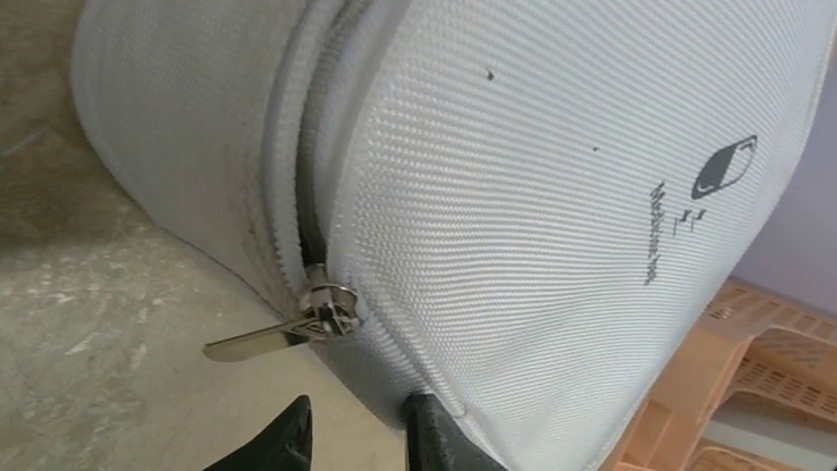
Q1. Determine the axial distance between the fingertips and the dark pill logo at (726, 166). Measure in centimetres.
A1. approx. 8.7 cm

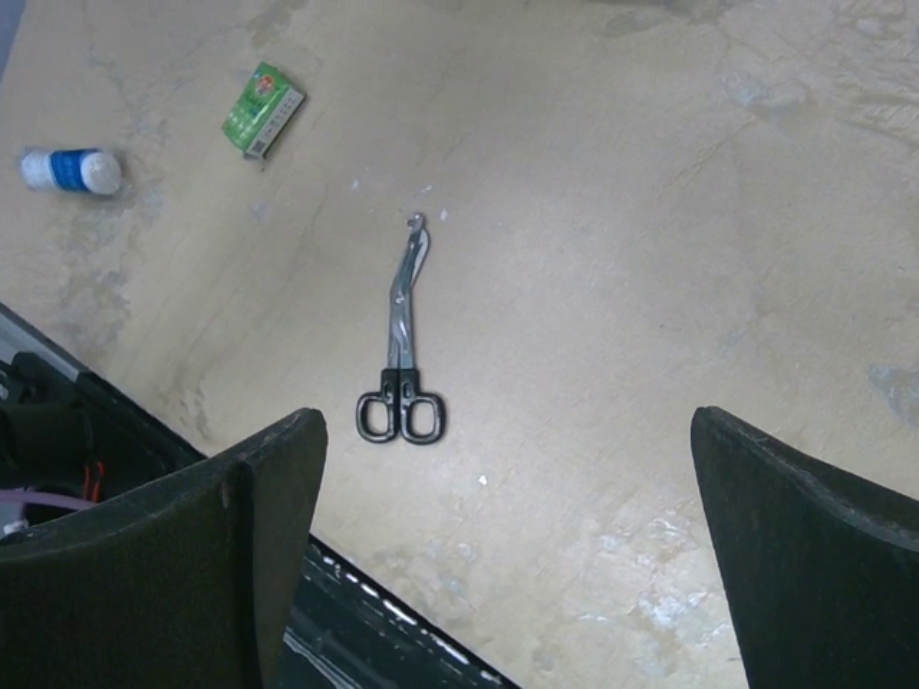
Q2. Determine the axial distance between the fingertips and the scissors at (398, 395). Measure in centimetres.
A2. approx. 14.5 cm

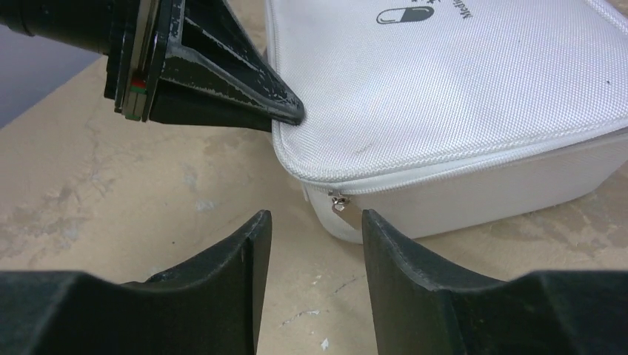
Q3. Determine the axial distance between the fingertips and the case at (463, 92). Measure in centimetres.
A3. approx. 6.9 cm

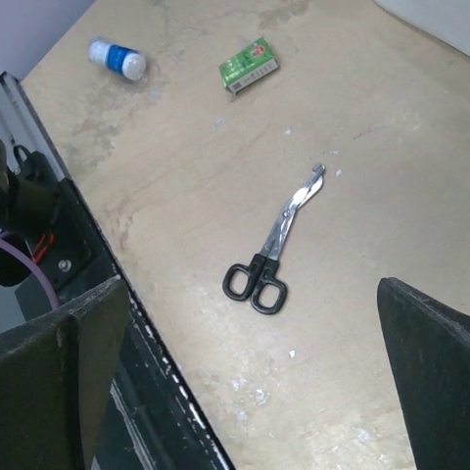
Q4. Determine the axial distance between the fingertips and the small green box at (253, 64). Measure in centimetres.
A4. approx. 33.4 cm

